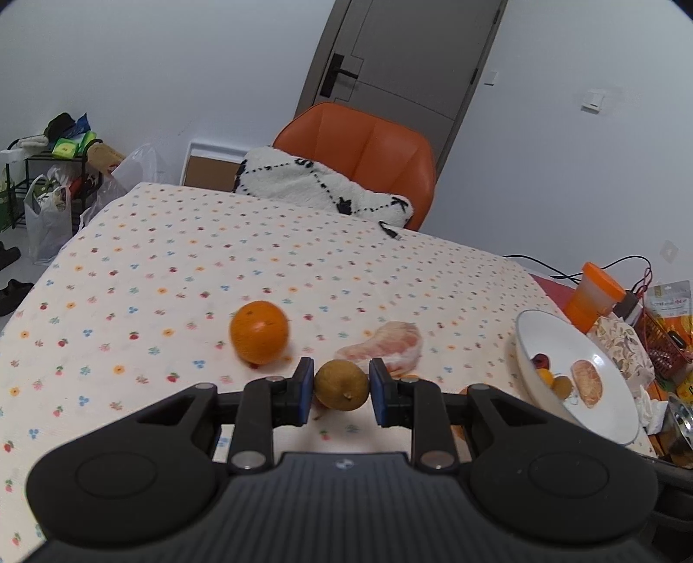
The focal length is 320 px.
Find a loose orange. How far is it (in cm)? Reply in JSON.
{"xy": [259, 331], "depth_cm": 19.3}
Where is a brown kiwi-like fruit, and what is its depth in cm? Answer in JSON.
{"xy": [341, 384], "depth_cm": 13.4}
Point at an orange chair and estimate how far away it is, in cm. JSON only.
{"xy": [368, 152], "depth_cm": 88.0}
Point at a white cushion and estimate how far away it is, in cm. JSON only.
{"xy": [316, 186], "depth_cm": 77.9}
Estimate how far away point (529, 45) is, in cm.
103.1
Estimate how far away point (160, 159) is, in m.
1.23
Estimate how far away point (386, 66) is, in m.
1.32
